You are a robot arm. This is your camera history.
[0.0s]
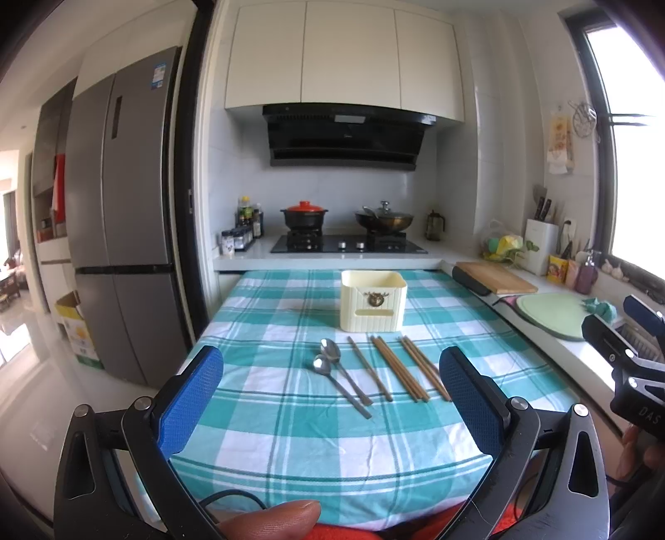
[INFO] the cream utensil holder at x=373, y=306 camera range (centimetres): 62.0
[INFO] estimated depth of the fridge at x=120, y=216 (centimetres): 89.1
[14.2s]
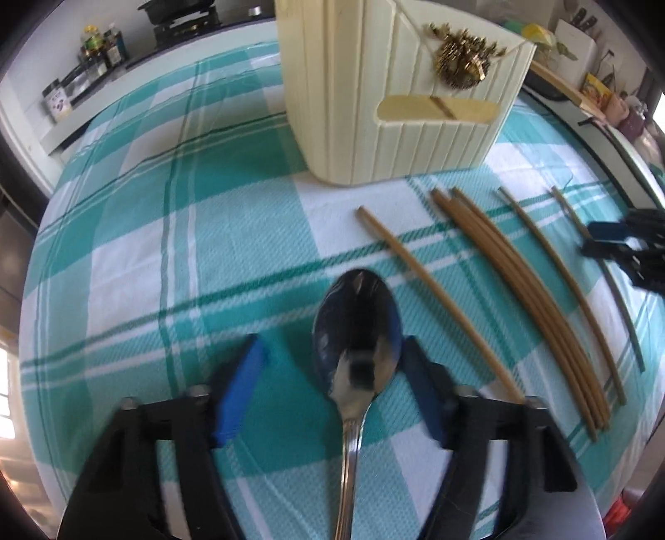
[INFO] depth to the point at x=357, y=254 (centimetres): 14.4
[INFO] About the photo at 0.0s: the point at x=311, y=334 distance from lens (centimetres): 63.5
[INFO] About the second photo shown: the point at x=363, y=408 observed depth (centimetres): 9.7
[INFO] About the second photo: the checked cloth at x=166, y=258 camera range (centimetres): 14.3
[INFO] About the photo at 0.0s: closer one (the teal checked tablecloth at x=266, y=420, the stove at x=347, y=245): teal checked tablecloth
